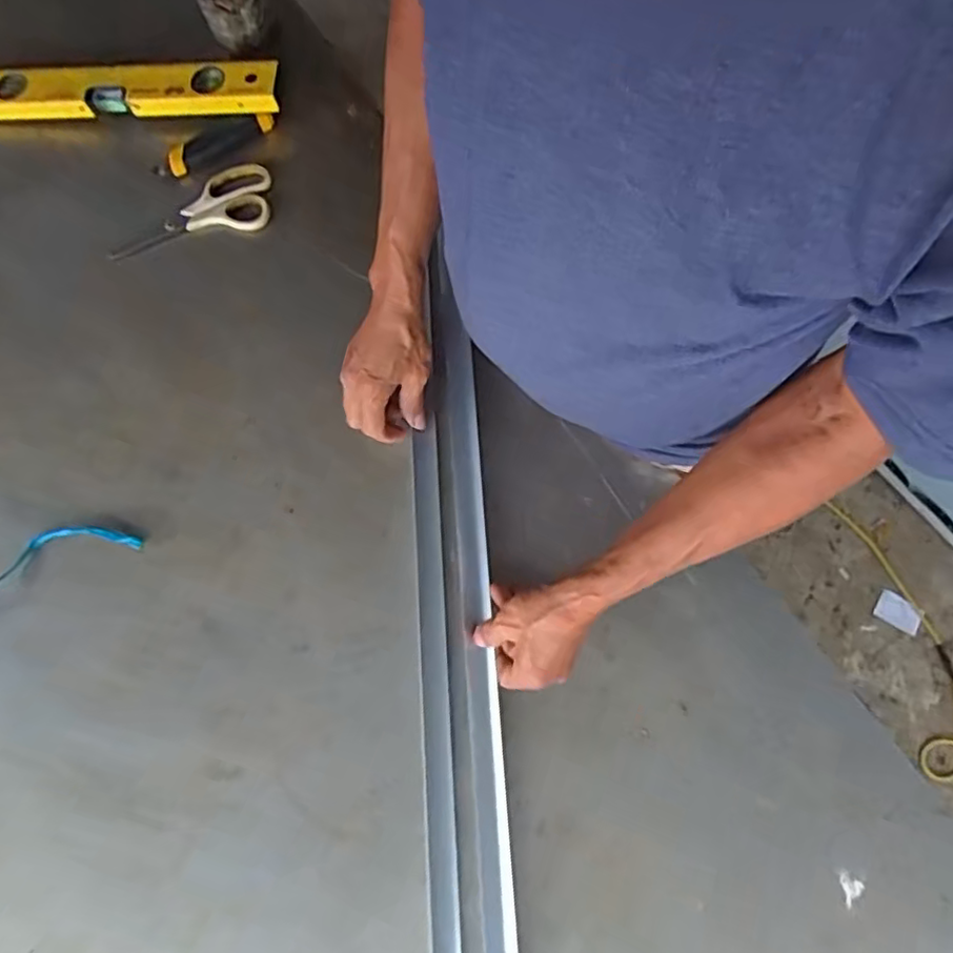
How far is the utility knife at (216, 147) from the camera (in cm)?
74.2
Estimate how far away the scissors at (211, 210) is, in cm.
72.3
